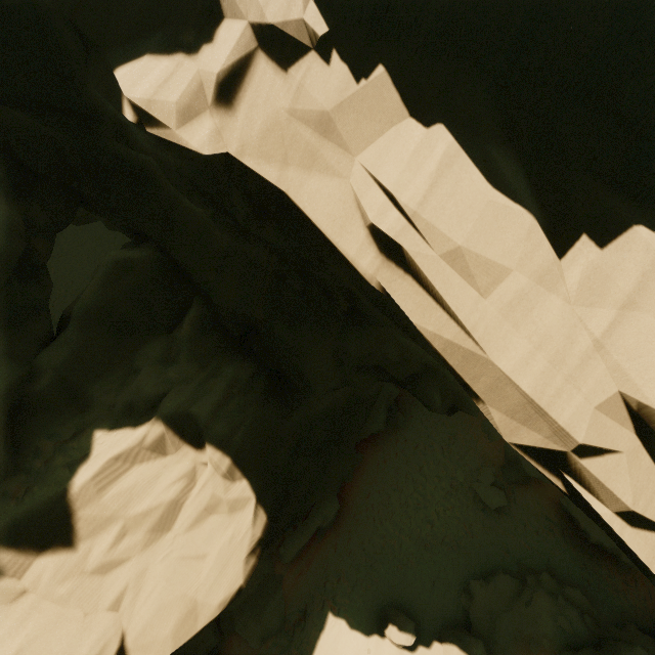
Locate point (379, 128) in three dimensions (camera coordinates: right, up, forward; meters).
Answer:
(0.81, 3.14, 5.16)

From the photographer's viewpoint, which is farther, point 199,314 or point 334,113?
point 199,314

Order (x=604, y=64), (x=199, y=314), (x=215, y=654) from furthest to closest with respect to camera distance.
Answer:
1. (x=215, y=654)
2. (x=199, y=314)
3. (x=604, y=64)

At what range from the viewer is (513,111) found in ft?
16.2

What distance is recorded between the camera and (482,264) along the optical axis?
4750 millimetres

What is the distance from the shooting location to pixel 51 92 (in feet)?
22.5

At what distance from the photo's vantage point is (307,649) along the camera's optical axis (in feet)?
42.4

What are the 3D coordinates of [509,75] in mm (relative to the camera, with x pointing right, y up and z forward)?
(2704, 3755, 4875)

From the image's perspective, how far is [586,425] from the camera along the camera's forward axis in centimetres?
452

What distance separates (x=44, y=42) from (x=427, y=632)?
21.8m

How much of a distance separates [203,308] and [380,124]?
795 centimetres

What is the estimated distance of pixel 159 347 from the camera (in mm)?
10484

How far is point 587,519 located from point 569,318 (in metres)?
20.1

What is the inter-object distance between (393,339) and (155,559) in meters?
9.43

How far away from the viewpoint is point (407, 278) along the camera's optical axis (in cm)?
520

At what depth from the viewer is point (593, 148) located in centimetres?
448

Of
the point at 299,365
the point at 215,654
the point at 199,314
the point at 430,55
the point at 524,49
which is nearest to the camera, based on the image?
the point at 524,49

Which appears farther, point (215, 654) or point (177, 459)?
point (215, 654)

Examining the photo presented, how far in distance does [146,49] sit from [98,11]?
131 centimetres

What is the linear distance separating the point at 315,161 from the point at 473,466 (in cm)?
1930

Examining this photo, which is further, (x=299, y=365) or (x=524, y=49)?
(x=299, y=365)

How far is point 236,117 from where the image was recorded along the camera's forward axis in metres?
5.54

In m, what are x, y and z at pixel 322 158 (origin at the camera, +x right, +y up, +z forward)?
(-0.08, 2.81, 5.43)
